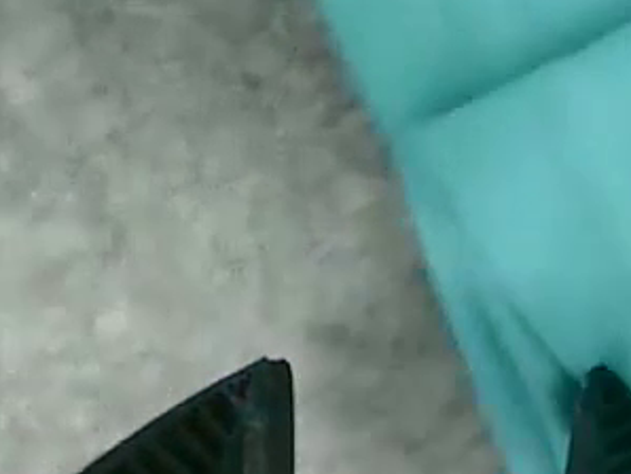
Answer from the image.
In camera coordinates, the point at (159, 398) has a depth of 145 mm.
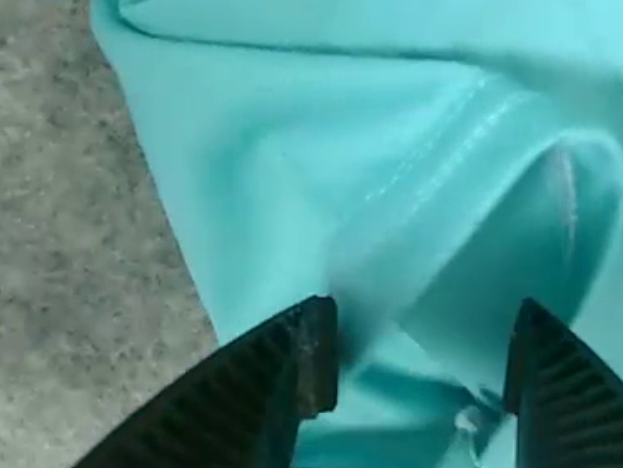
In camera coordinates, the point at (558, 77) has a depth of 132 mm.
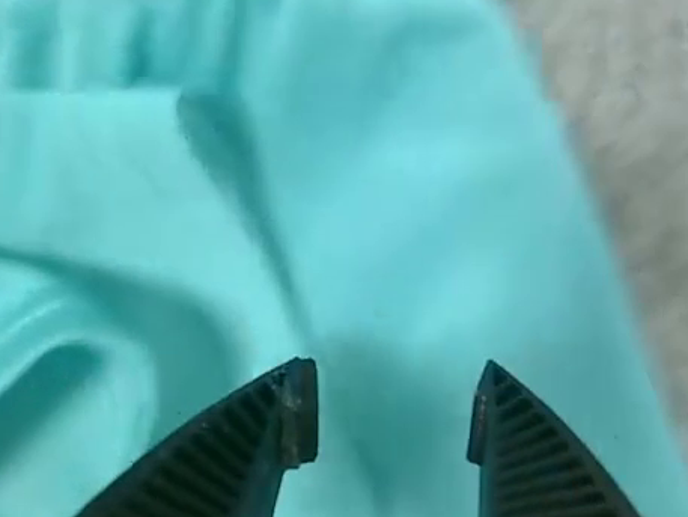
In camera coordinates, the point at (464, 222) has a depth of 148 mm.
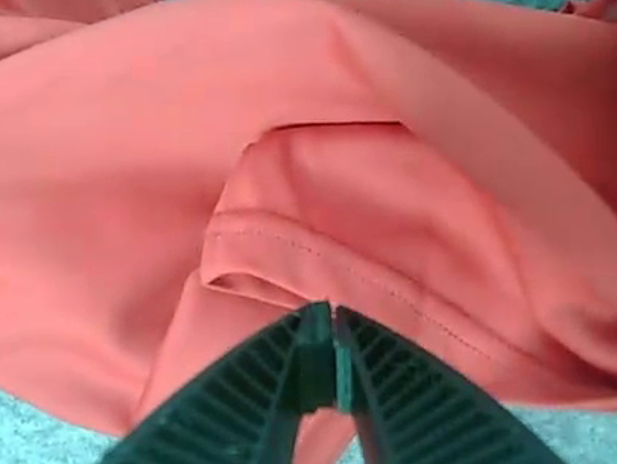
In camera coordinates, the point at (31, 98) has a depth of 168 mm.
